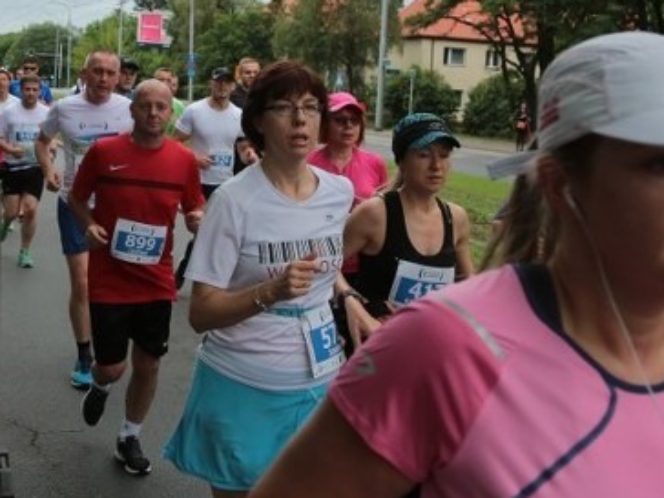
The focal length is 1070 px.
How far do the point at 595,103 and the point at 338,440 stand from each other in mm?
573

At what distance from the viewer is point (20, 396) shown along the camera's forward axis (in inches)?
242

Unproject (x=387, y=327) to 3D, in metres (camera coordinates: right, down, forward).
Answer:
(0.07, 0.11, 1.52)

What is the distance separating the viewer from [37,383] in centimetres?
641

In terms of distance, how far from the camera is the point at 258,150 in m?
3.72

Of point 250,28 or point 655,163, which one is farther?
point 250,28

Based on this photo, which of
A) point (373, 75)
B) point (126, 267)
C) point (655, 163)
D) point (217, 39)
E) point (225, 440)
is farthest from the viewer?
point (217, 39)

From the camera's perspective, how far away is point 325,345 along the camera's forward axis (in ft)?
11.8

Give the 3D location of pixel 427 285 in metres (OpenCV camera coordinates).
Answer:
(0.35, 0.13, 4.12)

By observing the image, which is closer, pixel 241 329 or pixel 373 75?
pixel 241 329

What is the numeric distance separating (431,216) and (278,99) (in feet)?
3.24

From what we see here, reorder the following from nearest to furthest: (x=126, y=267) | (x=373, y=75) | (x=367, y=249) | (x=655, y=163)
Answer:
1. (x=655, y=163)
2. (x=367, y=249)
3. (x=126, y=267)
4. (x=373, y=75)

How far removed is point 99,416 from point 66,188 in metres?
2.15

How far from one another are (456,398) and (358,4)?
61.1 m

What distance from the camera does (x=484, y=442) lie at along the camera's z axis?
1446mm

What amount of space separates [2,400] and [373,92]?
56224mm

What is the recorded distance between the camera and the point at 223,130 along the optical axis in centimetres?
860

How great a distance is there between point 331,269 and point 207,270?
501mm

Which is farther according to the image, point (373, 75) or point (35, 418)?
point (373, 75)

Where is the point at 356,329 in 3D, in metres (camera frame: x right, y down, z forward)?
(0.08, 0.28, 3.82)

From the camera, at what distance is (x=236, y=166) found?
8985 mm

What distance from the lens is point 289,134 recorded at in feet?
11.5

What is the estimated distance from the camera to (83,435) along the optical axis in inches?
219
